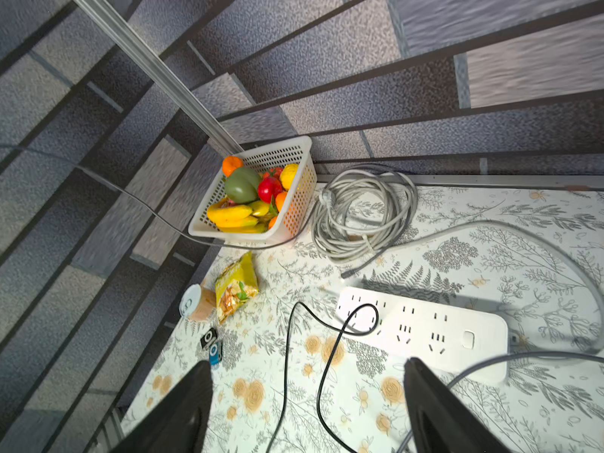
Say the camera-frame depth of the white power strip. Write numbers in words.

thirty-four centimetres

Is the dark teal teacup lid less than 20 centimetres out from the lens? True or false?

no dark teal teacup lid in view

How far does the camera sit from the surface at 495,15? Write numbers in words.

twenty-eight centimetres

